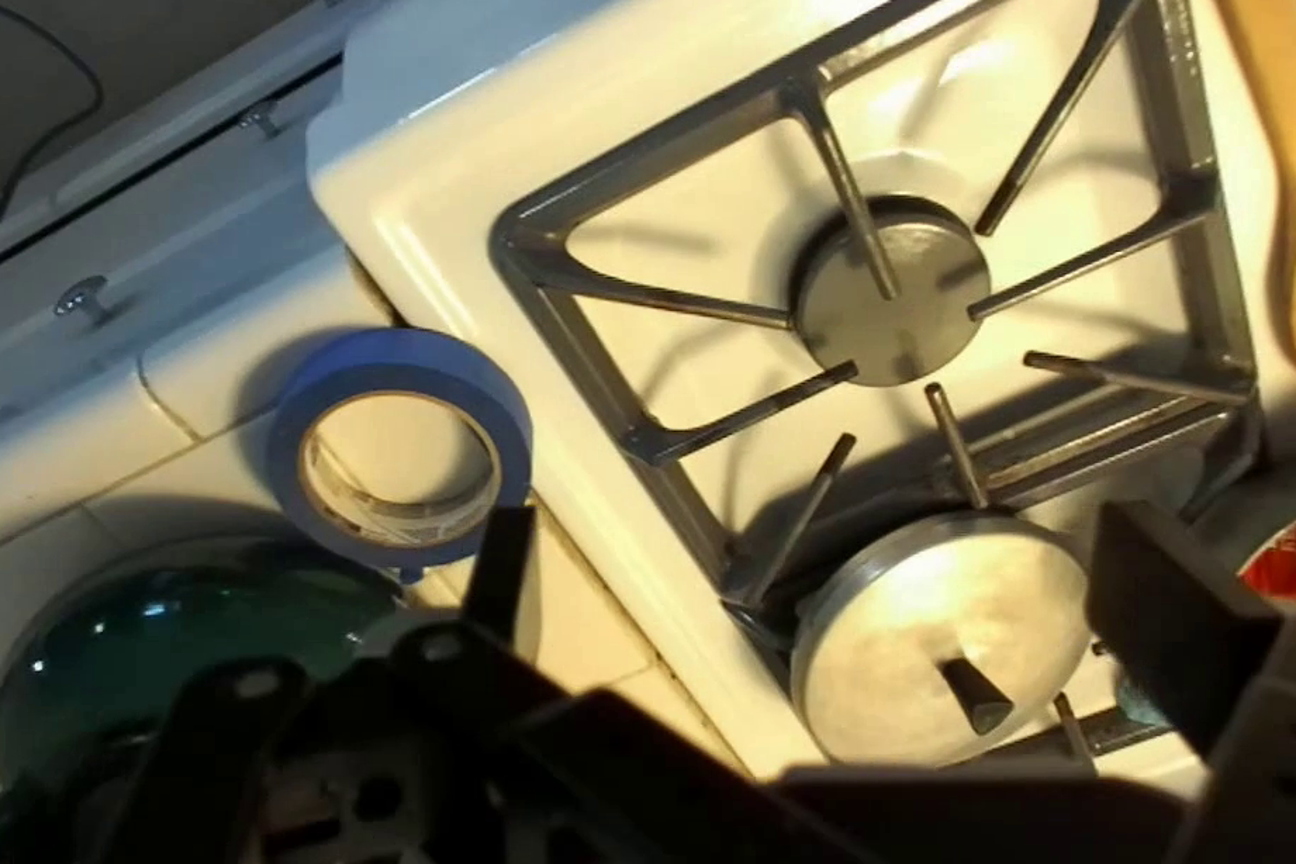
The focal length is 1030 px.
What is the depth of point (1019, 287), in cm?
40.0
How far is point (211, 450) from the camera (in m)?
0.44
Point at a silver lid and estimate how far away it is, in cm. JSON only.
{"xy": [930, 645], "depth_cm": 48.7}
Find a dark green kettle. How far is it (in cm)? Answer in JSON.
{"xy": [186, 629], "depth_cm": 40.8}
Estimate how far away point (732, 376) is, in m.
0.47
